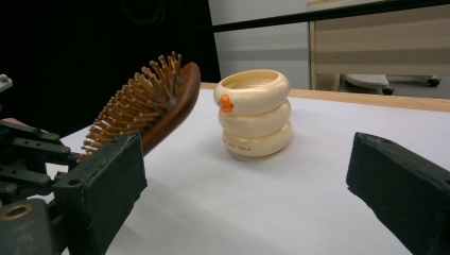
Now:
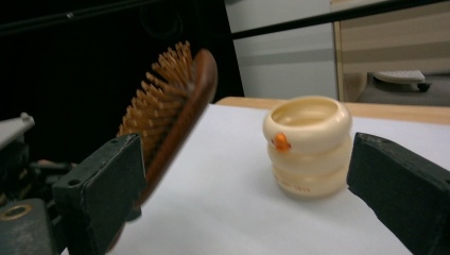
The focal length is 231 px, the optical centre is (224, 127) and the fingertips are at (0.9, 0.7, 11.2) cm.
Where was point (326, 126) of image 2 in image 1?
[265, 90]
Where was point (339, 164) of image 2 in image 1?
[277, 125]
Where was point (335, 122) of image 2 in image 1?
[274, 87]
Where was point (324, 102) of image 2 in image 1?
[268, 73]
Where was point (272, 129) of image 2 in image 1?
[219, 92]
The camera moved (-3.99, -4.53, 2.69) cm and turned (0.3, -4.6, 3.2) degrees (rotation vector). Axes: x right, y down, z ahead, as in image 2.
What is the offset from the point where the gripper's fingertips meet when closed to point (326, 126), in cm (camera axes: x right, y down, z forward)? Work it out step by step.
Match in image 1: (265, 90)
Lens distortion: small
With the camera's turn undone = (265, 90) rotated by (-0.3, 4.6, -3.2) degrees = (282, 88)
Shift in x = 282 - 326 = -44 px
Pixels from centre = 282 - 224 = 58 px
Depth = (focal length * move right - pixels from centre * move ahead) / shift = (231 * (-3.99) - 58 * 2.69) / (-44) = (-921.69 - 156.02) / (-44) = -1077.71 / (-44) = 24.5 cm
Right of the camera = (x - centre x) * depth / focal length = (326 - 224) * 24.5 / 231 = 10.8 cm
Down from the camera = (y - centre y) * depth / focal length = (126 - 127) * 24.5 / 231 = -0.1 cm
Offset = (right, down, depth) - fingertips = (10.8, -0.1, 24.5) - (0.9, 0.7, 11.2) = (9.9, -0.8, 13.3) cm
Would the fingertips close on that exact spot? no
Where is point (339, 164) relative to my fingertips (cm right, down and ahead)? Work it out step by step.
Match in image 1: (277, 125)
Lens distortion: small
With the camera's turn undone = (277, 125) rotated by (-0.3, 4.6, -3.2) degrees = (297, 123)
Shift in x = 297 - 339 = -42 px
Pixels from centre = 297 - 224 = 73 px
Depth = (focal length * move right - pixels from centre * move ahead) / shift = (231 * (-3.99) - 73 * 2.69) / (-42) = (-921.69 - 196.37) / (-42) = -1118.06 / (-42) = 26.6 cm
Right of the camera = (x - centre x) * depth / focal length = (339 - 224) * 26.6 / 231 = 13.2 cm
Down from the camera = (y - centre y) * depth / focal length = (164 - 127) * 26.6 / 231 = 4.3 cm
Offset = (right, down, depth) - fingertips = (13.2, 4.3, 26.6) - (0.9, 0.7, 11.2) = (12.3, 3.6, 15.4) cm
Would the fingertips close on that exact spot? no
